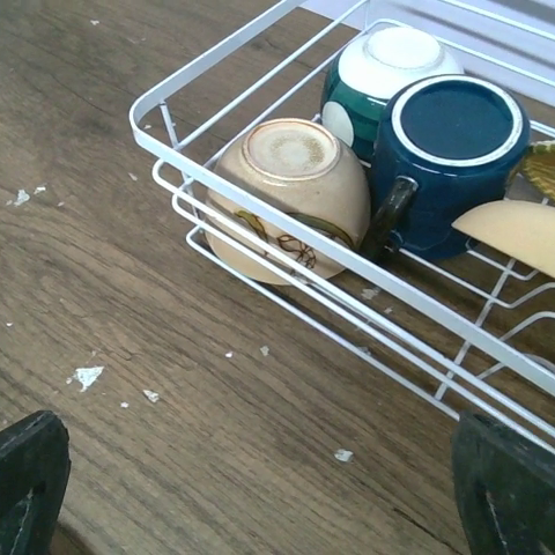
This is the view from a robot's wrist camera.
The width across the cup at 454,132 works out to 8 cm.
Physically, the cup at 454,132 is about 11 cm in length.
